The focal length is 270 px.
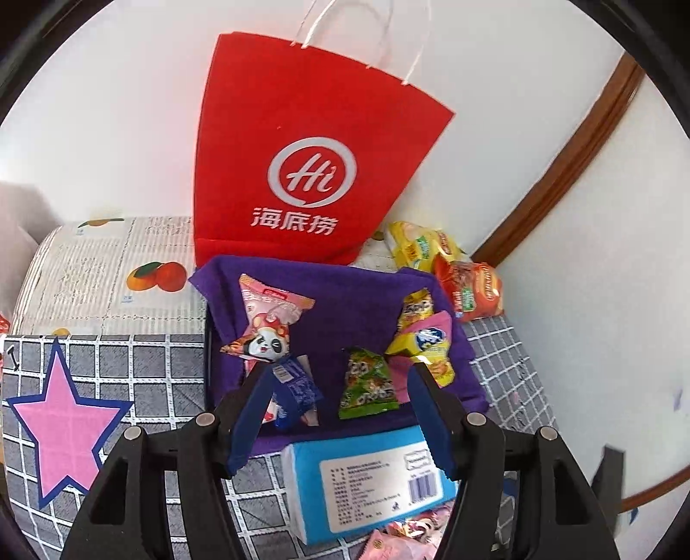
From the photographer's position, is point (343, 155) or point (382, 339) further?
point (382, 339)

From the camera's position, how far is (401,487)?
179 millimetres

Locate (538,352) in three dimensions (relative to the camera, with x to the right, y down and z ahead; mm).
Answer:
(519, 139, 546)

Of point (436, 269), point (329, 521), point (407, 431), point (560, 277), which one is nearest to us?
point (329, 521)

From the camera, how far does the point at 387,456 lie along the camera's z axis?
19.2 centimetres

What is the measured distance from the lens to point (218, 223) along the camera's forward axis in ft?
0.841

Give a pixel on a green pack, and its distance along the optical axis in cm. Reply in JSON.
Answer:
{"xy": [367, 384], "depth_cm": 25.4}

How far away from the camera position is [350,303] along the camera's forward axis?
1.149ft

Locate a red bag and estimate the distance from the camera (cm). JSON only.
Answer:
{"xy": [311, 164], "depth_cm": 22.1}

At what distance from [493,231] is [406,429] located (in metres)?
0.618

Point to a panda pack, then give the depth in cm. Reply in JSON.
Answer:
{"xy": [268, 319], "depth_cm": 23.9}

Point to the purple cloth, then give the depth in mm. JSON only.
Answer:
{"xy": [349, 302], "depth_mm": 350}

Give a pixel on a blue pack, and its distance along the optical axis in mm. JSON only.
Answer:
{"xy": [298, 388], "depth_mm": 218}

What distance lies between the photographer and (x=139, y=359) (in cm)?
20.3

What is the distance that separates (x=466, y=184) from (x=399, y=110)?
0.335 metres

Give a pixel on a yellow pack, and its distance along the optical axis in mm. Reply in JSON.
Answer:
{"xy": [427, 345], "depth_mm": 289}

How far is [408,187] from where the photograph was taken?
42.8cm

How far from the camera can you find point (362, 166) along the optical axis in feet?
0.775

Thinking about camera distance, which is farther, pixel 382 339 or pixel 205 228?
pixel 382 339

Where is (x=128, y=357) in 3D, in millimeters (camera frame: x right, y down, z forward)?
(-213, 58, 198)

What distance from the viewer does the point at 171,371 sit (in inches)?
8.44

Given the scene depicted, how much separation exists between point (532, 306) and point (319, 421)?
2.052 feet

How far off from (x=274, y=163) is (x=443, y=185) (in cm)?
35.5
